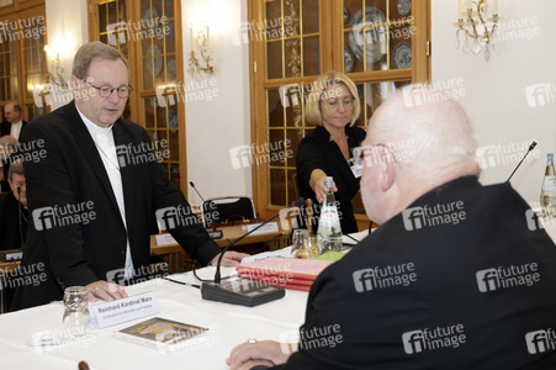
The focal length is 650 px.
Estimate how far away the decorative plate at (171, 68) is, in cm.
760.2
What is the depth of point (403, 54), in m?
5.332
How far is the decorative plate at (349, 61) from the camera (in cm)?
580.1
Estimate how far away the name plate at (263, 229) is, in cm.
470.5
